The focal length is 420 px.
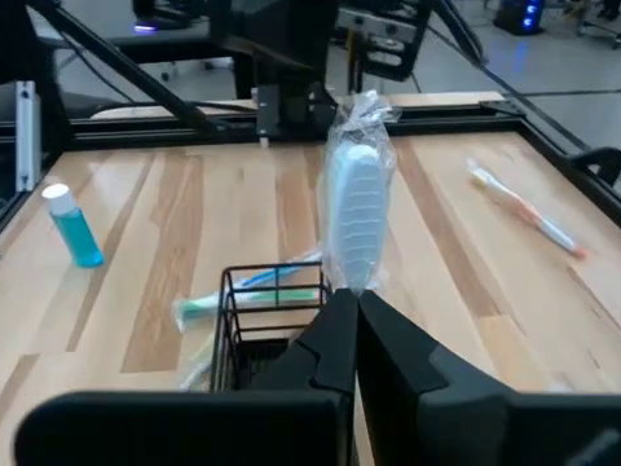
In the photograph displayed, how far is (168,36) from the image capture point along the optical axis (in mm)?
929

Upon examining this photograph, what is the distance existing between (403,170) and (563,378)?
1.119ft

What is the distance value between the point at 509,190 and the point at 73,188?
574 mm

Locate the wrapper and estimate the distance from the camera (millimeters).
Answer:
(348, 280), 93 millimeters

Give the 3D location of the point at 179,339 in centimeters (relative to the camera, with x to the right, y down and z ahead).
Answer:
(-11.5, 9.4, 36.8)

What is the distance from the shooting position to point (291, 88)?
623 millimetres

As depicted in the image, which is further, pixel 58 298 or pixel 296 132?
pixel 296 132

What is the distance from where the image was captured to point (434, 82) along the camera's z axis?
3389mm

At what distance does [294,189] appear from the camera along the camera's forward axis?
55.7 centimetres

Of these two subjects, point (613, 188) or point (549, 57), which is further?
point (549, 57)

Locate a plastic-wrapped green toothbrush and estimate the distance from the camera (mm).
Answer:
(199, 310), 386 mm

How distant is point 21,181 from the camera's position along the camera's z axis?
1.830 ft

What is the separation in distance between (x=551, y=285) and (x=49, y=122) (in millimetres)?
680

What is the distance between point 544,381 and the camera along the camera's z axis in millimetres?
332

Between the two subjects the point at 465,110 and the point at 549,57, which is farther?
the point at 549,57

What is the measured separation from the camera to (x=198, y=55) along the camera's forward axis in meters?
0.976

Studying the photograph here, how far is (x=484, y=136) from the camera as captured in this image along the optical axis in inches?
26.77

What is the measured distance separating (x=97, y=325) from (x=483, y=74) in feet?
12.522

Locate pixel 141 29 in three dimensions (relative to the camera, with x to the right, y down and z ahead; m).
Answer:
(-0.377, -0.456, 0.940)
